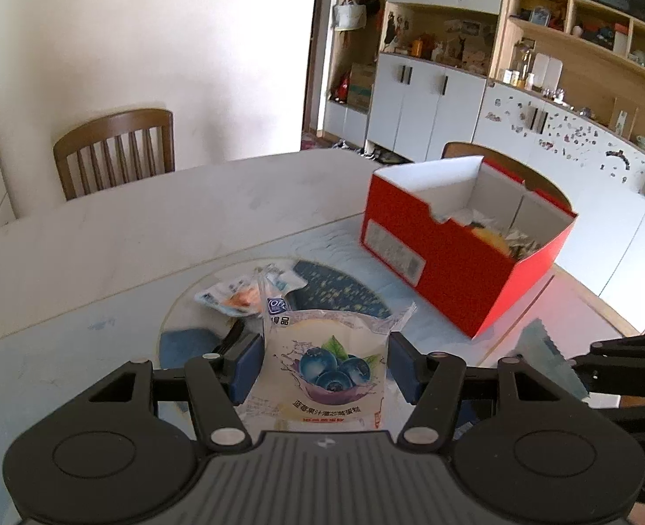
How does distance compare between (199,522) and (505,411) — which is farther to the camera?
(505,411)

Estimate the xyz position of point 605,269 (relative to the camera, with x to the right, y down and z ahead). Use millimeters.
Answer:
(1682, 48, 1413)

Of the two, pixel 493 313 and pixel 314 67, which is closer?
pixel 493 313

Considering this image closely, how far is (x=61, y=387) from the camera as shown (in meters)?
0.226

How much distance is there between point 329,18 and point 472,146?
8.259ft

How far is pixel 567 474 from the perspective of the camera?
0.120ft

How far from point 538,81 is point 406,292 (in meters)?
2.175

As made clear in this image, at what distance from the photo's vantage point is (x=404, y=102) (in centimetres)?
229.6

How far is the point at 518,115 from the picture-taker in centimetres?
160.7

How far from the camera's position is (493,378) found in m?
0.086

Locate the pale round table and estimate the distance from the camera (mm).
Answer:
(153, 232), 435 mm

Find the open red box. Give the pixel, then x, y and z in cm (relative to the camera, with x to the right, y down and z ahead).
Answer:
(460, 258), at (14.5, -0.4, 32.3)

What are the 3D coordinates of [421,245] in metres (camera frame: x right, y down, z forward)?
(0.113, -0.019, 0.366)

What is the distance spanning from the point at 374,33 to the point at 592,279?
104.89 inches

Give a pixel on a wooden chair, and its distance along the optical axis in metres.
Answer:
[117,152], 0.972 metres

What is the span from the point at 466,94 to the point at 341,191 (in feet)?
6.087

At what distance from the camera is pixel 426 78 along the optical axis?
2048mm

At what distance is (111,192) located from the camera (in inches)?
20.30

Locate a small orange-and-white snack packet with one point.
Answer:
[236,295]

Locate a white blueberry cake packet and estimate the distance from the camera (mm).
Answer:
(328, 364), 134 mm

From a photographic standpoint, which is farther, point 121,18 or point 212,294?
point 121,18

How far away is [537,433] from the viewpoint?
0.050m

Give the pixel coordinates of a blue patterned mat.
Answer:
(342, 284)
